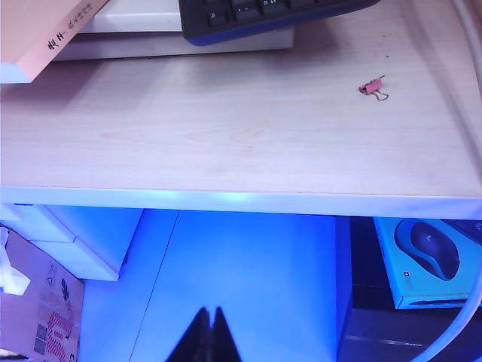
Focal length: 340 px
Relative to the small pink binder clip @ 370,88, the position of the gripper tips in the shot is lower.
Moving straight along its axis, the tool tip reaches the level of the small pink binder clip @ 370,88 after 22.0 centimeters.
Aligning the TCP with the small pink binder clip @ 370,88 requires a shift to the right.
